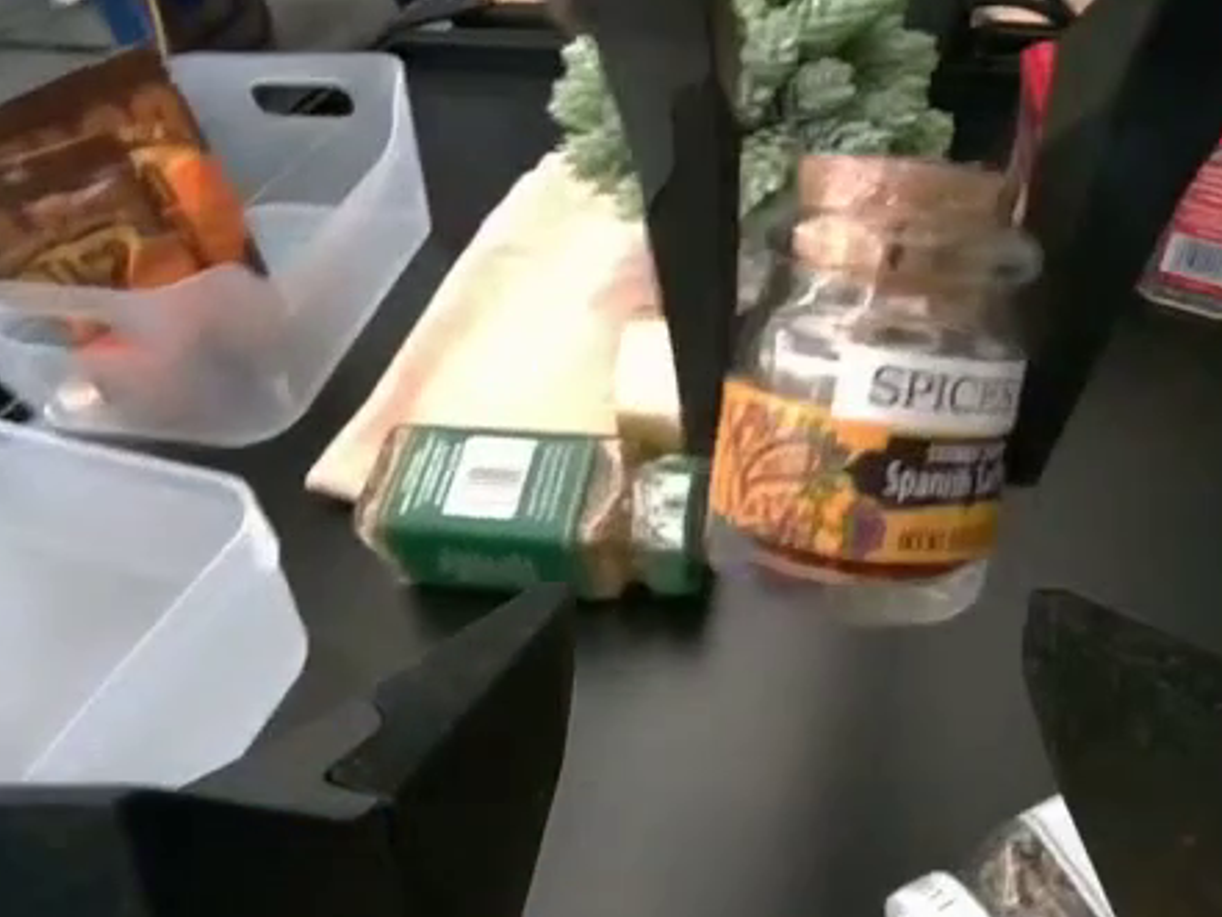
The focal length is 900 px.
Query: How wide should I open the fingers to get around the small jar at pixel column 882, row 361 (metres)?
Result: 0.038
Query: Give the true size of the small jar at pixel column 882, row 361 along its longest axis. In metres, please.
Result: 0.059
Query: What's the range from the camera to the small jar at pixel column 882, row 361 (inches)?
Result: 4.4
